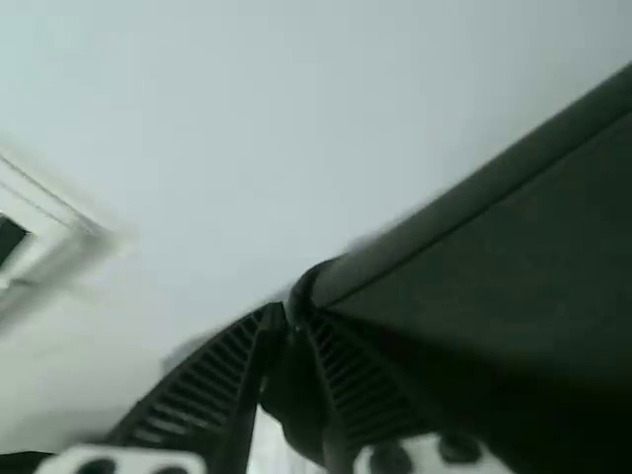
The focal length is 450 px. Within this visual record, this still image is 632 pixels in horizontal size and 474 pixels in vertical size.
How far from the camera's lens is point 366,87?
47.7 centimetres

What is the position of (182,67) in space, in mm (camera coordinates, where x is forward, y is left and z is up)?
(424, 118, 155)

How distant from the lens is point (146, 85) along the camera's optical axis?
0.42 meters

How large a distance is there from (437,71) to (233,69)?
217 mm

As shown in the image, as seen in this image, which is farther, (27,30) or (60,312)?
(60,312)

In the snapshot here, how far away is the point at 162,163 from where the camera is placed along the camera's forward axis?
469 mm

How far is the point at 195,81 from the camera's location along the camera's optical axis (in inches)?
17.07

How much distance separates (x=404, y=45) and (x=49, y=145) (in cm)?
36.4

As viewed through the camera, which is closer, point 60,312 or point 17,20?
point 17,20

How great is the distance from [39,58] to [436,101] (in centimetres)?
39.2

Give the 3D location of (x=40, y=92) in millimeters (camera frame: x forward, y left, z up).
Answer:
(407, 240, 127)

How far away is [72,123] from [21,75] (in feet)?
0.18

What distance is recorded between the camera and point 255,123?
470 millimetres

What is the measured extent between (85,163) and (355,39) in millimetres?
296

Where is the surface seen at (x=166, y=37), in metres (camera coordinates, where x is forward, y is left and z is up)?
(0.408, 0.127, 0.177)

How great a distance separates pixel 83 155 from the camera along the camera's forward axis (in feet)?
1.46

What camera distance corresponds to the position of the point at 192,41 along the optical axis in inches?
16.34

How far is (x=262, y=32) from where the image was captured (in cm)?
42.5

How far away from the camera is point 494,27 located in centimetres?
46.7
